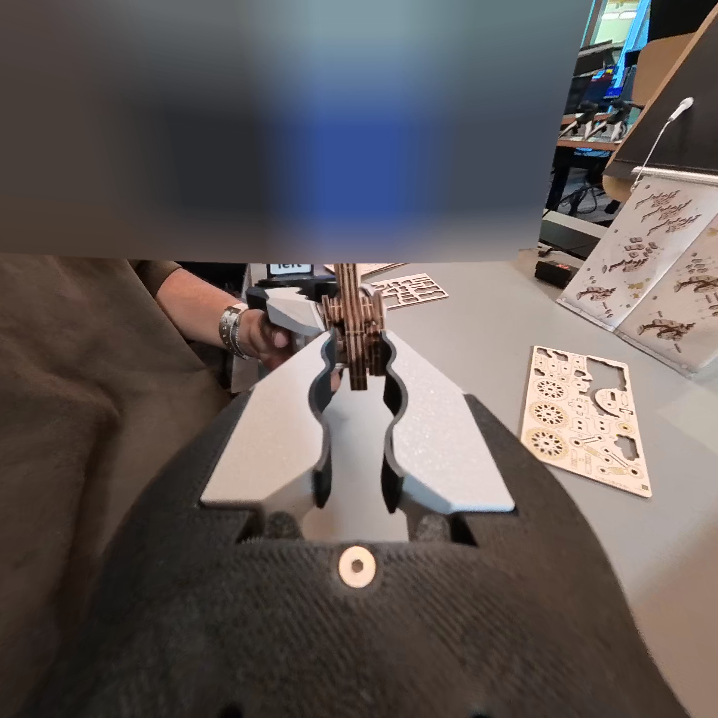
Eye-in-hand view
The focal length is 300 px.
Q1. Please verify whether the lens is less than 200 millimetres from the spot at pixel (438,310). Return a boolean.
A1. false

Q2. What's the camera's distance to the table seen at (473,329)? Reply in plain English.
A2. The table seen at (473,329) is at a depth of 406 millimetres.

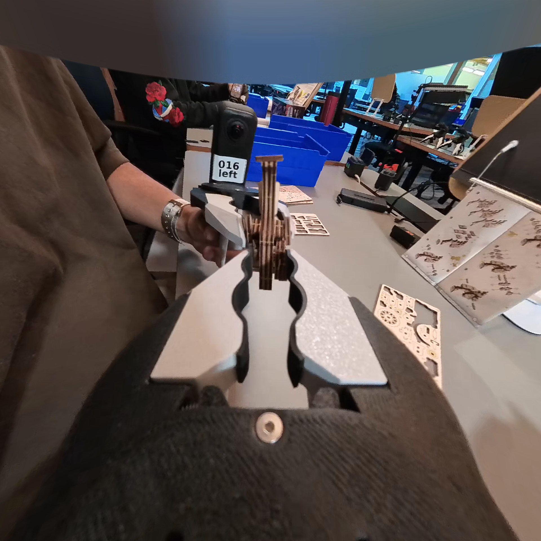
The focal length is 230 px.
Q3. Please verify whether the lens is less than 200 millimetres from the grey table seen at (366,257). Return a boolean.
A3. false

Q4. What's the camera's distance to the spot at pixel (250,93)? Reply in plain English.
A4. The spot at pixel (250,93) is at a depth of 1379 millimetres.

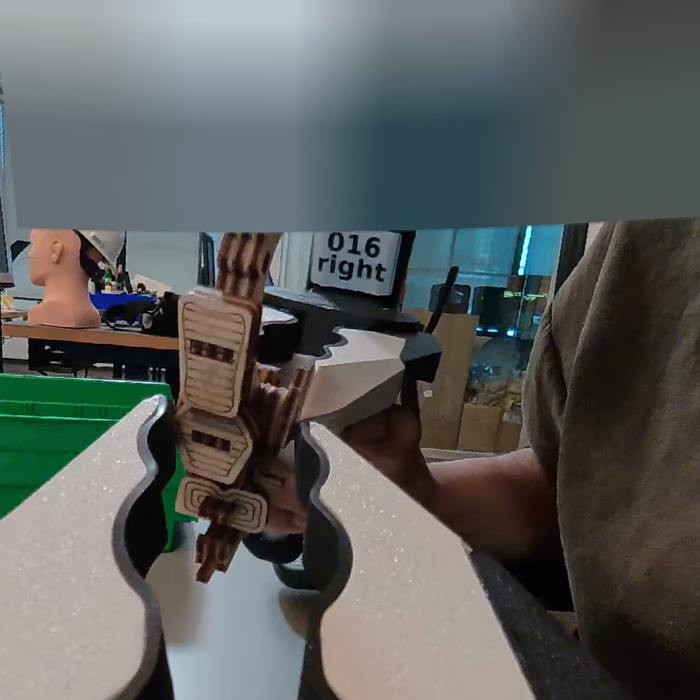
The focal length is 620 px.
Q5. Please verify whether the lens is less than 300 millimetres from the spot at pixel (47,438). Return a boolean.
A5. false

Q6. What's the camera's distance to the spot at pixel (219,307)? Reply in plain English.
A6. The spot at pixel (219,307) is at a depth of 125 millimetres.

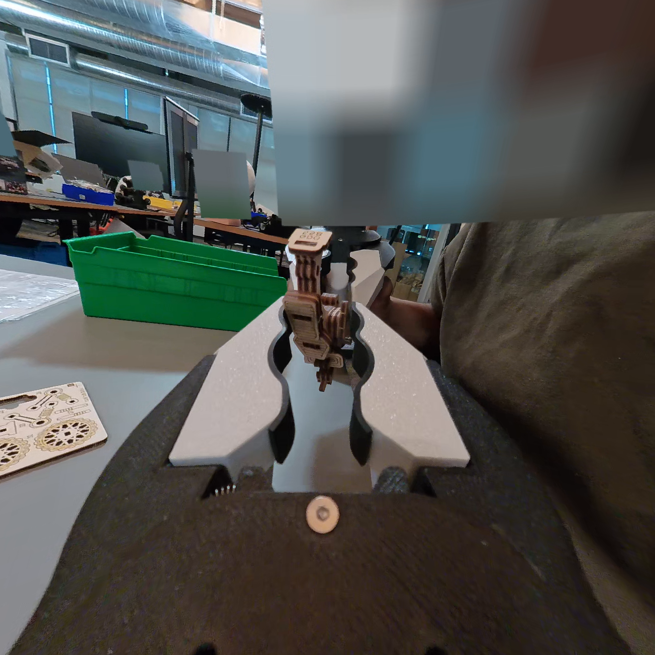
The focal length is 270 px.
Q7. Please verify whether the lens is less than 300 millimetres from the green bin seen at (177,284). Return a boolean.
A7. false

Q8. What's the camera's distance to the grey tabletop seen at (106,354)? Reply in plain English.
A8. The grey tabletop seen at (106,354) is at a depth of 312 millimetres.

